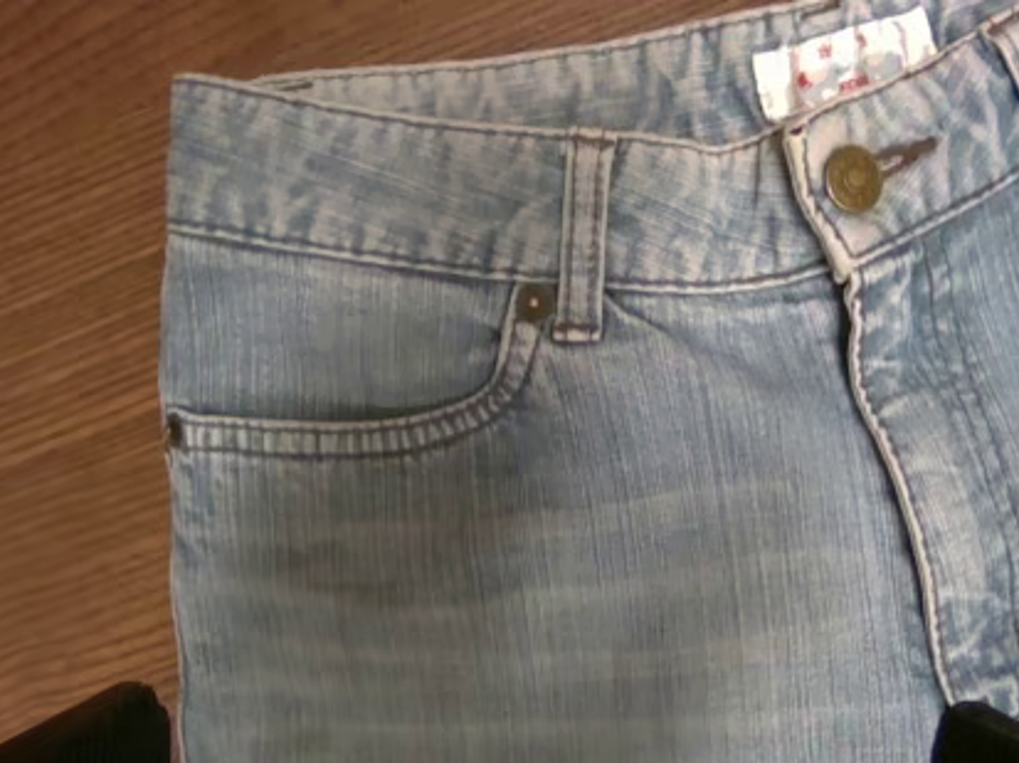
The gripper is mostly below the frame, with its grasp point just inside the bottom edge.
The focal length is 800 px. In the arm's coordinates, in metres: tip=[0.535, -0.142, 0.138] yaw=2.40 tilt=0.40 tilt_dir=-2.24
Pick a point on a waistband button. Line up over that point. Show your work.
Waistband button: at (849, 174)
Going straight down, the gripper lands at: (566, 535)
Error right in the picture ≈ 0.075 m
Error up in the picture ≈ 0.101 m
Picture right, in the arm's axes = (cos(yaw), sin(yaw)) = (cos(2.40), sin(2.40)) = (-0.737, 0.675)
Picture up, in the arm's axes = (-sin(yaw), cos(yaw)) = (-0.675, -0.737)
Move = error right * picture right + error up * picture up = 0.075 * (-0.737, 0.675) + 0.101 * (-0.675, -0.737) = (-0.123, -0.024) m
Goal = tip + move = (0.535, -0.142) + (-0.123, -0.024) = (0.412, -0.166) m
Length of the move = sqrt((-0.123)^2 + (-0.024)^2) = 0.125 m
Lined up before moving (within 0.02 m)? 0.125 >= 0.02, so no
